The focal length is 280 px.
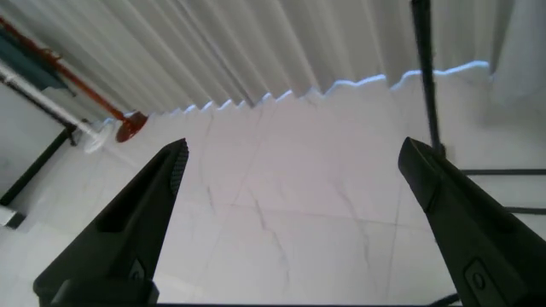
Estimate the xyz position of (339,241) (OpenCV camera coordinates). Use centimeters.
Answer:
(27.3, 34.6, 109.2)

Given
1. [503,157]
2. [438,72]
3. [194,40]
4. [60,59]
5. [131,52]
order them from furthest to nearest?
[60,59], [131,52], [194,40], [438,72], [503,157]

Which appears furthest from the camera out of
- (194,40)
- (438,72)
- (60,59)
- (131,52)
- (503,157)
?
(60,59)

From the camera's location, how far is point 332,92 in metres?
1.67

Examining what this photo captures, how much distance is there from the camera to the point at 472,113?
1.16 m

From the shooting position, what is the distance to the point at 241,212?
4.656 ft

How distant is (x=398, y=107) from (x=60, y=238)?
8.263ft

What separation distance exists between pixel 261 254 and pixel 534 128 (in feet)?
3.82

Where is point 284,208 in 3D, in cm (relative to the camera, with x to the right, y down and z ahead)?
(6.4, 25.7, 131.6)

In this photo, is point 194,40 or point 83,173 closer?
point 194,40

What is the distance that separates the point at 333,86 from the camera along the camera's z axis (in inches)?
66.26

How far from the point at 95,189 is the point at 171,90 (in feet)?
3.53

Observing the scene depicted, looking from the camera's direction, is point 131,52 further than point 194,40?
Yes

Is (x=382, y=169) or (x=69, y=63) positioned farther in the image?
(x=69, y=63)

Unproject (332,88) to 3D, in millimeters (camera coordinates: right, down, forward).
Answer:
(373, -404, 1683)

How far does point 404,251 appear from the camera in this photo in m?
0.96

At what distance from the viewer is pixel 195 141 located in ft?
6.66

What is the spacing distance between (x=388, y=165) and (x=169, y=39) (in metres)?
1.48

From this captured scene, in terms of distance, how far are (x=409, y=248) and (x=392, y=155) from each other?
410mm

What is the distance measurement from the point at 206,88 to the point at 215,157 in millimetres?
541

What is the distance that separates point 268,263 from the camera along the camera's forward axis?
1173 mm

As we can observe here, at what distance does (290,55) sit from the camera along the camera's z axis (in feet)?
5.05

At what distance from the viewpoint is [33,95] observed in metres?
2.64
